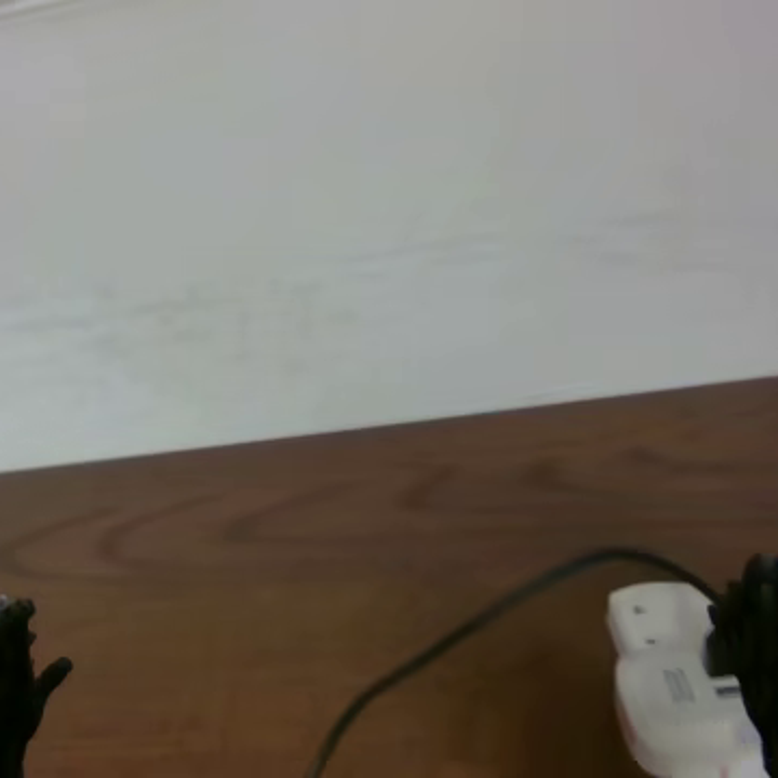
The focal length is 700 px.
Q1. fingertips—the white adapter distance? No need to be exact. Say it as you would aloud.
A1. twenty-eight centimetres

